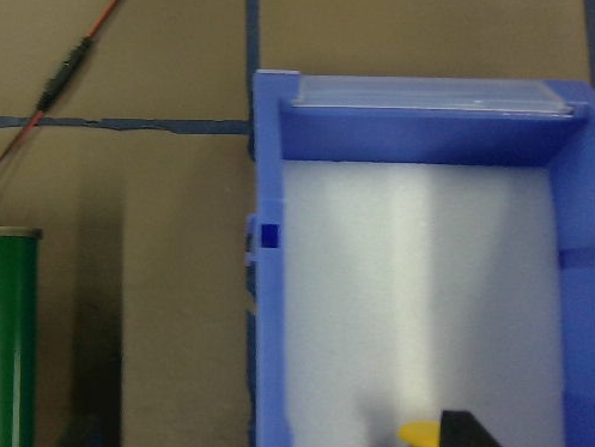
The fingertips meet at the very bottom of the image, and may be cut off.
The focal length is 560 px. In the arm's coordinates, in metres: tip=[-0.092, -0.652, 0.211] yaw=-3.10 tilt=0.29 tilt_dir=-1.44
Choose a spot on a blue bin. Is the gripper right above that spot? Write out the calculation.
Blue bin: pixel (317, 118)
Spot straight below the gripper: (261, 394)
Error right in the image ≈ 0.039 m
Error up in the image ≈ 0.145 m
Image right, in the arm's axes = (cos(yaw), sin(yaw)) = (cos(-3.10), sin(-3.10)) = (-0.999, -0.042)
Image up, in the arm's axes = (-sin(yaw), cos(yaw)) = (0.042, -0.999)
Move = error right × image right + error up × image up = 0.039 × (-0.999, -0.042) + 0.145 × (0.042, -0.999) = (-0.033, -0.146) m
Target = tip + move = (-0.092, -0.652) + (-0.033, -0.146) = (-0.125, -0.798) m
Distance to move = √((-0.033)² + (-0.146)²) = 0.150 m
Lined up (within 0.02 m)? 0.150 ≥ 0.02, so no
